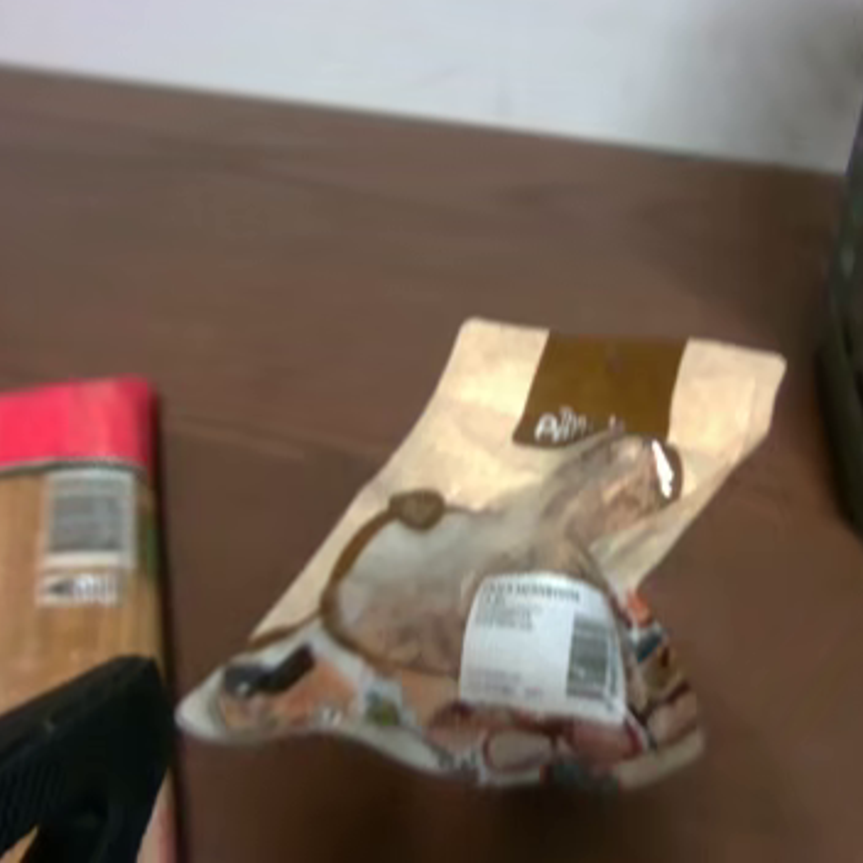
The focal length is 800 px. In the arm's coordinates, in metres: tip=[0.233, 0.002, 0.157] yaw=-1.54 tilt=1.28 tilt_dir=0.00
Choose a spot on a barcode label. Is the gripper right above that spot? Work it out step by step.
Barcode label: pixel (89, 540)
Where the gripper would land: below the image
Error right in the image ~ -0.140 m
Error up in the image ~ 0.122 m
Image right, in the arm's axes = (cos(yaw), sin(yaw)) = (cos(-1.54), sin(-1.54)) = (0.031, -1.000)
Image up, in the arm's axes = (-sin(yaw), cos(yaw)) = (1.000, 0.031)
Move = error right * image right + error up * image up = -0.140 * (0.031, -1.000) + 0.122 * (1.000, 0.031) = (0.118, 0.144) m
Target = tip + move = (0.233, 0.002) + (0.118, 0.144) = (0.351, 0.146) m
Distance to move = sqrt(0.118**2 + 0.144**2) = 0.186 m
Lined up (within 0.02 m)? 0.186 >= 0.02, so no
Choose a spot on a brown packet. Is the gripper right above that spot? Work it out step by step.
Brown packet: pixel (459, 643)
Where the gripper would land: below the image
Error right in the image ~ -0.011 m
Error up in the image ~ 0.087 m
Image right, in the arm's axes = (cos(yaw), sin(yaw)) = (cos(-1.54), sin(-1.54)) = (0.031, -1.000)
Image up, in the arm's axes = (-sin(yaw), cos(yaw)) = (1.000, 0.031)
Move = error right * image right + error up * image up = -0.011 * (0.031, -1.000) + 0.087 * (1.000, 0.031) = (0.087, 0.014) m
Target = tip + move = (0.233, 0.002) + (0.087, 0.014) = (0.320, 0.016) m
Distance to move = sqrt(0.087**2 + 0.014**2) = 0.088 m
Lined up (within 0.02 m)? 0.088 >= 0.02, so no
